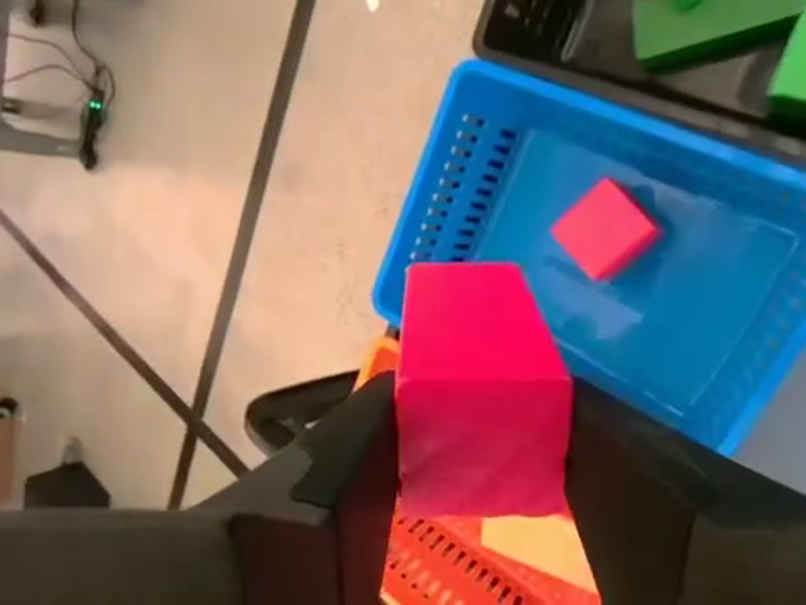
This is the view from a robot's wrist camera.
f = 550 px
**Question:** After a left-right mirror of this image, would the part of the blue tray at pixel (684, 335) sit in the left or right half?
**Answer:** left

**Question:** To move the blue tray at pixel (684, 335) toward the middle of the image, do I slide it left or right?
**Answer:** left

